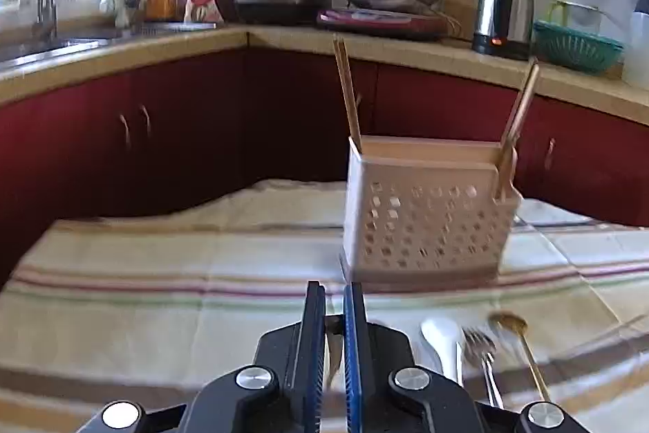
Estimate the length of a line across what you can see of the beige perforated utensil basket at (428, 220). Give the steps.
True size ≈ 15.5 cm
Opposite edges: (428, 286), (436, 140)
Apparent size = √((436 - 428)² + (286 - 140)²) = 146 px
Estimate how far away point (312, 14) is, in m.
1.130
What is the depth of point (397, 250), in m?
0.418
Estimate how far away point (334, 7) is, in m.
1.191
